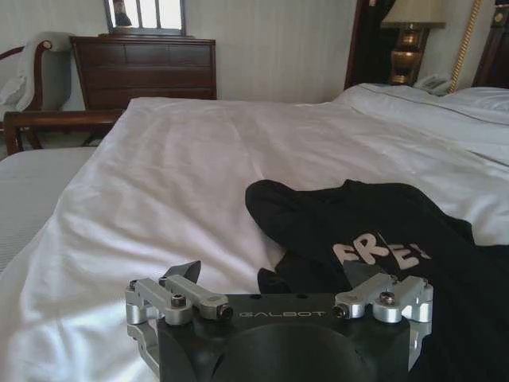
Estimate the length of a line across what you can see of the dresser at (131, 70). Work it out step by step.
True size ≈ 112.9 cm
Opposite edges: (79, 73), (215, 66)
Size in pixels = √((215 − 79)² + (73 − 66)²) = 136 px
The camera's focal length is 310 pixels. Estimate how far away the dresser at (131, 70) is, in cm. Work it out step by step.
Depth = focal length × true size / size in pixels = 310 × 112.9 / 136 = 257.3 cm
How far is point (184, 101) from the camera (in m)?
1.389
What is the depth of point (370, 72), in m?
3.413
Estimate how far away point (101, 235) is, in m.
0.474
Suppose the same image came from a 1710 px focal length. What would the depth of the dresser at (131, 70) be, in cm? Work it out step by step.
Depth = focal length × true size / size in pixels = 1710 × 112.9 / 136 = 1419.6 cm
